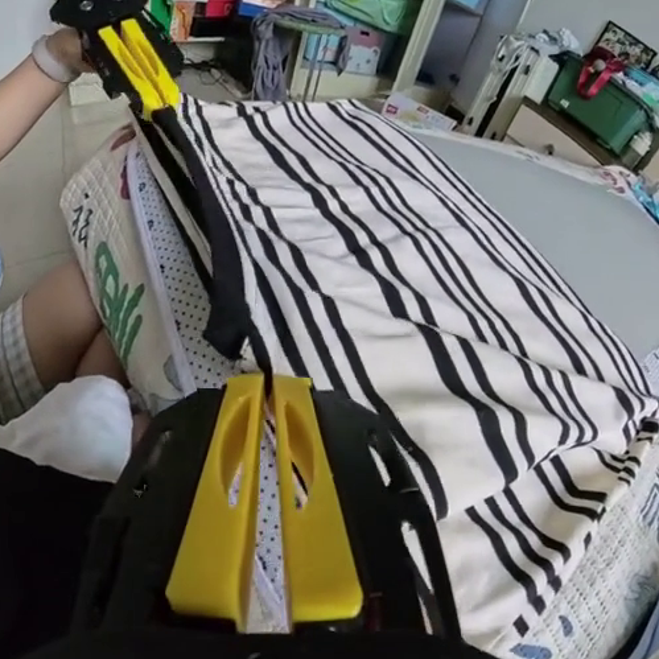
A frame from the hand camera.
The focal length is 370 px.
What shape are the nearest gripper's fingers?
Long, tapered wedges
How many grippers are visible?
Two grippers
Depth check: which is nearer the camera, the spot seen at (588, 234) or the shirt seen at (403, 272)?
The shirt.
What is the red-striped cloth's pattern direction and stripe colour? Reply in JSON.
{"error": "the stripes are not red", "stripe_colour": "black", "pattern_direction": "mostly lengthwise along the cloth"}
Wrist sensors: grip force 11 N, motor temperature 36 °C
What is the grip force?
11 N
